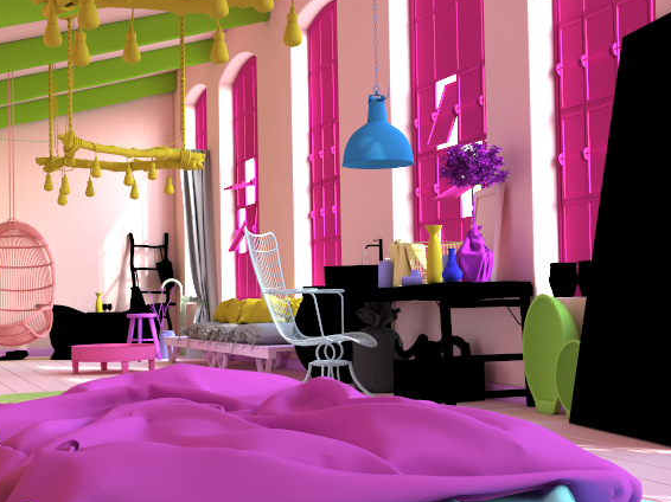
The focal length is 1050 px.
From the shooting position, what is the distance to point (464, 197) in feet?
52.9

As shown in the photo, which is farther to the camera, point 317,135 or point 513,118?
point 317,135

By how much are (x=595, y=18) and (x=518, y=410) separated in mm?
2517

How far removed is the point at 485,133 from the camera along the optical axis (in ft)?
25.9

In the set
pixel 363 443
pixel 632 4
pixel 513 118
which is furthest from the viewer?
pixel 513 118

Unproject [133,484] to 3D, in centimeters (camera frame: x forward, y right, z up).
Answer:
(201, -39, -45)

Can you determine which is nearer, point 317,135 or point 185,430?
point 185,430

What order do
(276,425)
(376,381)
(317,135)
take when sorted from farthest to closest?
(317,135) → (376,381) → (276,425)

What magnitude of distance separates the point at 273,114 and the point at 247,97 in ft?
5.34

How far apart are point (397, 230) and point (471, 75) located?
148 cm

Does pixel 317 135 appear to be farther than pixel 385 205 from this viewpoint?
Yes

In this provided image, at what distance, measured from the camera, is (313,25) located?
1102 centimetres

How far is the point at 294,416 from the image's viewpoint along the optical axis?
267 centimetres

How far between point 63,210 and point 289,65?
5.21 m

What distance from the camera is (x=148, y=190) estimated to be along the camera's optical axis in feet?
50.2

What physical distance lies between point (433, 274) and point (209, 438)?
461 cm

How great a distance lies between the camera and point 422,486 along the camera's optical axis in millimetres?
2288

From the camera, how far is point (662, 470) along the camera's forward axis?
429cm

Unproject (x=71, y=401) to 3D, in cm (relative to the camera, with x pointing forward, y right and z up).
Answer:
(302, -77, -44)

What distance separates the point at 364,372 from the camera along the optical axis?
8.04 meters

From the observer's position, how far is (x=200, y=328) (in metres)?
11.5

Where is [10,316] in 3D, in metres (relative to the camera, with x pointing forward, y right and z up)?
(14.44, -4.52, -0.91)

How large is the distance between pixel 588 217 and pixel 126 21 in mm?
6113
